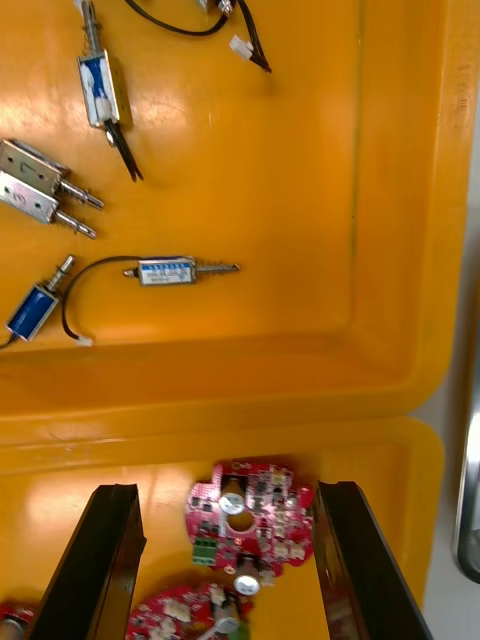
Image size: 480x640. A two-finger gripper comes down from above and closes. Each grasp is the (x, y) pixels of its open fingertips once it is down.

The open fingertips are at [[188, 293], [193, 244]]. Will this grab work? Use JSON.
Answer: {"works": true}

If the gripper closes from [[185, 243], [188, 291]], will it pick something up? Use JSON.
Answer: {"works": true}

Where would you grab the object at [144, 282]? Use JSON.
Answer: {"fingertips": [[189, 235], [191, 299]]}

